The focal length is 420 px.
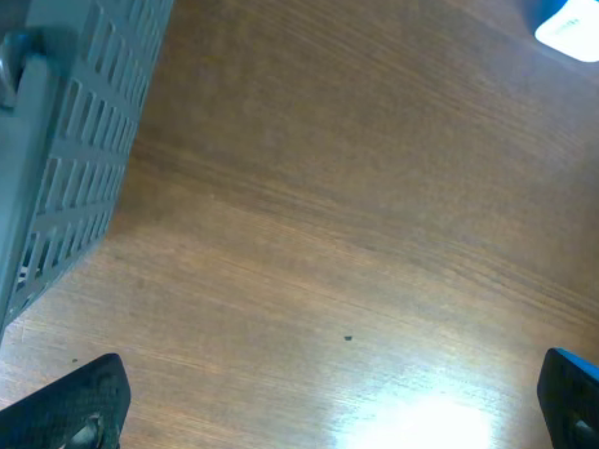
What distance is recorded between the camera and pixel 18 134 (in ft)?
0.51

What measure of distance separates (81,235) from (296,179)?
20.1 cm

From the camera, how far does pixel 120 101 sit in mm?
285

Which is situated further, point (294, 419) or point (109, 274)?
point (294, 419)

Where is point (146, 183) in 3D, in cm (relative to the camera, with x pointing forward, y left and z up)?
(41.4, 14.5, 3.9)

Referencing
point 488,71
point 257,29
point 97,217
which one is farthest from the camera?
point 488,71

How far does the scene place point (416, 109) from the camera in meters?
0.44

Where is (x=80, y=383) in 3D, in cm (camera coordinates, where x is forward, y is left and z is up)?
(8.2, 4.1, -3.0)

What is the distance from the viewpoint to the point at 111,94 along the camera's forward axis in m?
0.26

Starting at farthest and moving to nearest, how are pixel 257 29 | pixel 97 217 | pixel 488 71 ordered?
pixel 488 71 > pixel 257 29 > pixel 97 217

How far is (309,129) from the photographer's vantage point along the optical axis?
0.43 meters

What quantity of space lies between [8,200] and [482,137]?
0.43m

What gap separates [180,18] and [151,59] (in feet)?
0.24

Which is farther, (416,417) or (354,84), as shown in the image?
(416,417)

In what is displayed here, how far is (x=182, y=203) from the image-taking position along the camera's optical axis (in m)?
0.42

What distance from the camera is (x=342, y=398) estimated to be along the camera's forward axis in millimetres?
455

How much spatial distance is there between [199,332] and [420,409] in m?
0.26

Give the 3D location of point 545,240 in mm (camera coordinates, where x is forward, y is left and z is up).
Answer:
(467, -289, -19)

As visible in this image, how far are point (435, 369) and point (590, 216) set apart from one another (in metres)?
0.26

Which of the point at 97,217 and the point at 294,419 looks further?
the point at 294,419

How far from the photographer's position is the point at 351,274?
1.455 feet

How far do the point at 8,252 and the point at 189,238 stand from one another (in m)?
0.26

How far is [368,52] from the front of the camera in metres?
0.43
